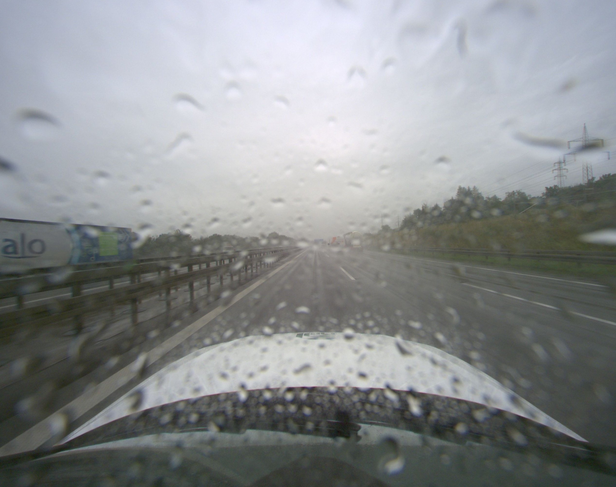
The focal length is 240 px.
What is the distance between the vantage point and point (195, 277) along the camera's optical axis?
7.95 metres

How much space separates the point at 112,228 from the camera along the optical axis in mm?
21348

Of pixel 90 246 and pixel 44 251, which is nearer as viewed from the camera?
pixel 44 251

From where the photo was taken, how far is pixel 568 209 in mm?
19003

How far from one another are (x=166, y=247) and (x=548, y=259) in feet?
175

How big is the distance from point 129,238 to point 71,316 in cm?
2335

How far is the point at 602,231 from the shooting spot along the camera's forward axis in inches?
539

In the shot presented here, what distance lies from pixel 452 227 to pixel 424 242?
445 cm

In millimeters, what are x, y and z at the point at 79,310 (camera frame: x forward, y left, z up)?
(4135, 3903, -1129)

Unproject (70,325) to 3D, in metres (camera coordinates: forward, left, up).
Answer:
(4.27, 4.19, -1.44)

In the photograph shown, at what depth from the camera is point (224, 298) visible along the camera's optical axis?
673cm

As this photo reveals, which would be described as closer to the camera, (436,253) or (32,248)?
(32,248)

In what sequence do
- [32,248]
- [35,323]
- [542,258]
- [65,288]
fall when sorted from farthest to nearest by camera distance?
[32,248]
[542,258]
[65,288]
[35,323]

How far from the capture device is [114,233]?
21.7 meters

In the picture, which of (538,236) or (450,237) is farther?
(450,237)

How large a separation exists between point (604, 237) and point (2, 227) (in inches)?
1349

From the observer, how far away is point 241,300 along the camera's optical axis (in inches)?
269

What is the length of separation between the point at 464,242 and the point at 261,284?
84.5 feet

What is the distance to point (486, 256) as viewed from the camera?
794 inches

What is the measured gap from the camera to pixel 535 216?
777 inches

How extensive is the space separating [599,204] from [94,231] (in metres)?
39.5

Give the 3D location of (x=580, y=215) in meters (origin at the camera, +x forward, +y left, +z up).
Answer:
(16.98, -20.03, 2.06)

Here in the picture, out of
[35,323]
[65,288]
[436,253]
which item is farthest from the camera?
[436,253]
